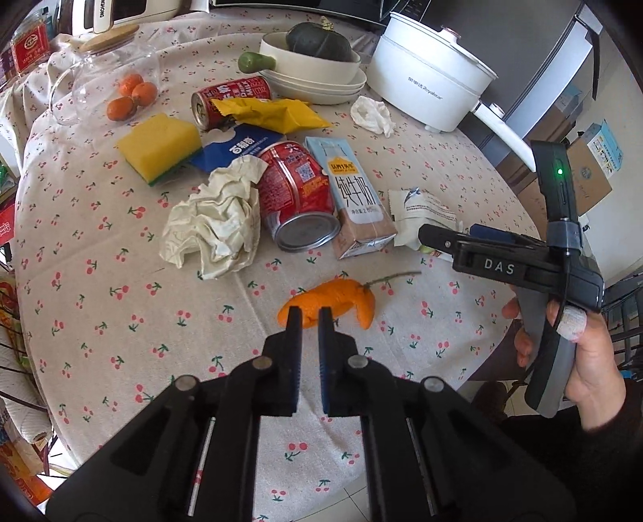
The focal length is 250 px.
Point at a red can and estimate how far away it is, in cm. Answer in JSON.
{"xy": [297, 209], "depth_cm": 16.8}
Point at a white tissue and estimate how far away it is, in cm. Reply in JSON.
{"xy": [217, 221], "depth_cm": 15.0}
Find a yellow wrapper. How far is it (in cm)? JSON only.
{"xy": [284, 117], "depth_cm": 21.6}
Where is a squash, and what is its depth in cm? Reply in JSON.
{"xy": [304, 40], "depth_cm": 24.2}
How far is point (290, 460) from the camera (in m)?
0.13
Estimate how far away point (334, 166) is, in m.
0.21
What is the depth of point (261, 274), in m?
0.19
